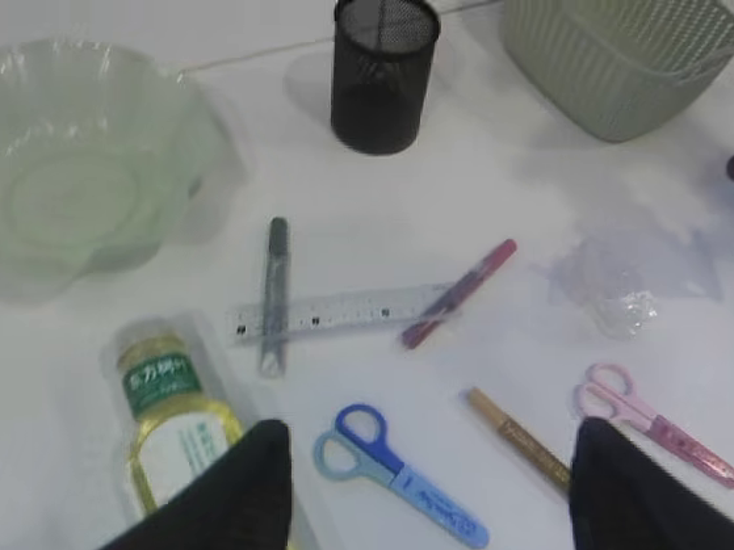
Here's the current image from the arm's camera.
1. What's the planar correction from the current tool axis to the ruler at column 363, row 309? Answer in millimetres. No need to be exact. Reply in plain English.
In the end effector's frame, pointing the fingers straight at the ruler at column 363, row 309 calls for a shift of 46 mm left and 108 mm down.
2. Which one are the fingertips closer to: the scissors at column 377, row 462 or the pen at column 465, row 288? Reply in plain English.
Should be the scissors.
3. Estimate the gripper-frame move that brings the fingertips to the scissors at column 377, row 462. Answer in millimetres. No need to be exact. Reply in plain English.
In the end effector's own frame, reaching the scissors at column 377, row 462 takes a move of 31 mm left, 175 mm down and 244 mm forward.
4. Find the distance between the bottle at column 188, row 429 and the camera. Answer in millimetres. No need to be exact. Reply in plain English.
Roughly 349 mm from the viewpoint.
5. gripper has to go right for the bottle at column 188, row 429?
No
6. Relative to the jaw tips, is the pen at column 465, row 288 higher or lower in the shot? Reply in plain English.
In the shot, the pen at column 465, row 288 appears higher than the jaw tips.
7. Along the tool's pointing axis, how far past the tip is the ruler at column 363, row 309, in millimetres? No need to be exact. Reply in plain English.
Around 336 mm forward.
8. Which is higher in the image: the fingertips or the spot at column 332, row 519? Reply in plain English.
The fingertips are higher in the image.
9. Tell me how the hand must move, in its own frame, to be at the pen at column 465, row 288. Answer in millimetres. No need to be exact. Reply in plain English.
In gripper coordinates, the offset from the fingertips to the pen at column 465, row 288 is 30 mm right, 99 mm down and 356 mm forward.
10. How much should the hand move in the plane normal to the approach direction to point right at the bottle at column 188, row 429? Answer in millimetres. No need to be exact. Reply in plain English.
In the tool frame, pointing the fingers straight at the bottle at column 188, row 429 calls for a shift of 128 mm left and 121 mm down.
